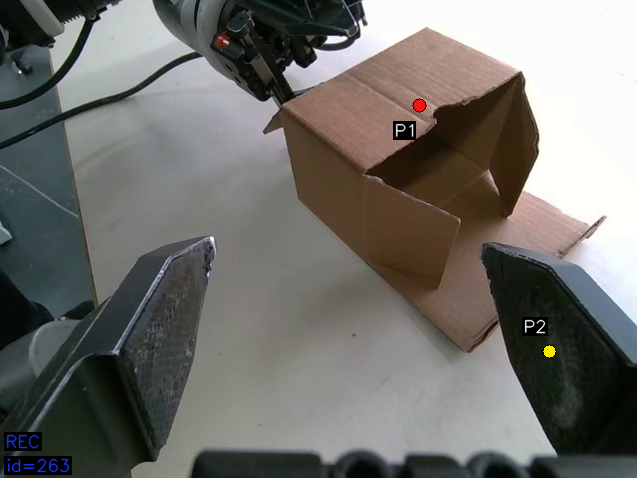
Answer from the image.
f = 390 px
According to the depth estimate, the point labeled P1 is 17 cm from the camera.
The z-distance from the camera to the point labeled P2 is 7 cm.
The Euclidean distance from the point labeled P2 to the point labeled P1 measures 13 cm.
